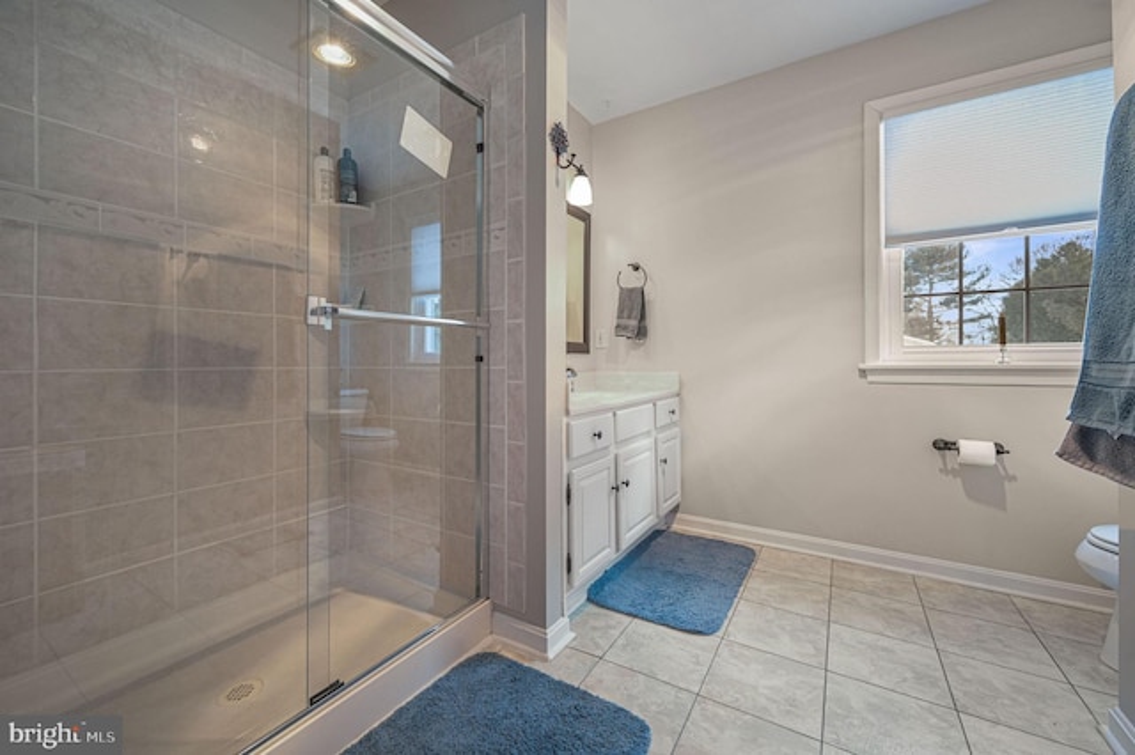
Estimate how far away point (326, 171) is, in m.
1.735
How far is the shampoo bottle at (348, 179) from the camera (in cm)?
176.1
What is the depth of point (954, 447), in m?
2.053
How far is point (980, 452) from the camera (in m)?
1.955
